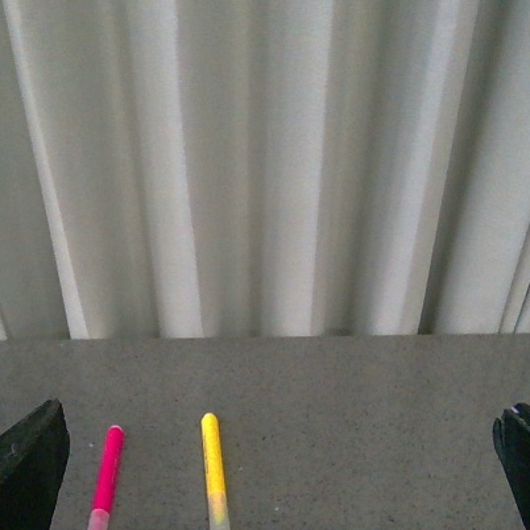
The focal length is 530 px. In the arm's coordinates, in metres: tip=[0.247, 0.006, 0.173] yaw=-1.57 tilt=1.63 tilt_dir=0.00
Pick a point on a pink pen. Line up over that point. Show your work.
Pink pen: at (106, 485)
Going straight down, the gripper lands: below the image
Offset right in the image ≈ -0.122 m
Offset up in the image ≈ 0.243 m
Image right, in the arm's axes = (cos(yaw), sin(yaw)) = (cos(-1.57), sin(-1.57)) = (0.001, -1.000)
Image up, in the arm's axes = (-sin(yaw), cos(yaw)) = (1.000, 0.001)
Move = offset right * image right + offset up * image up = -0.122 * (0.001, -1.000) + 0.243 * (1.000, 0.001) = (0.243, 0.122) m
Target = tip + move = (0.247, 0.006) + (0.243, 0.122) = (0.490, 0.128) m
Length of the move = sqrt(0.243^2 + 0.122^2) = 0.272 m
Lined up before moving (within 0.02 m)? 0.272 >= 0.02, so no
